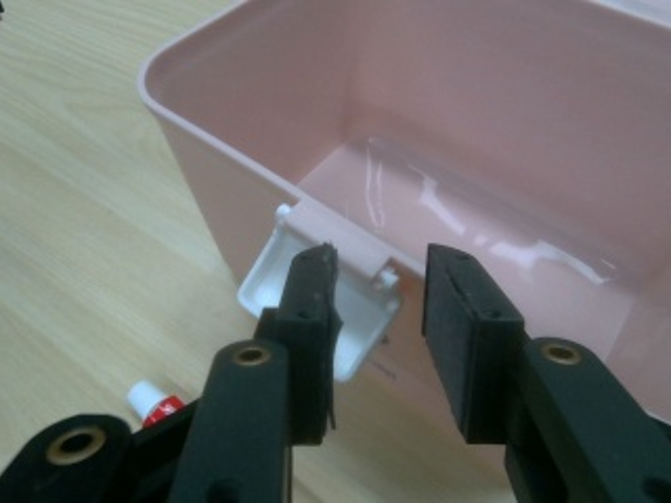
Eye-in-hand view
point-to-point distance the latch at (357, 283)–pixel (462, 304): 5.7 centimeters
pixel (13, 61) camera distance: 38.1 centimeters
nearer the camera, the latch at (357, 283) or pixel (539, 40): the latch at (357, 283)
point-to-point distance pixel (63, 351)–pixel (370, 22): 24.7 centimeters
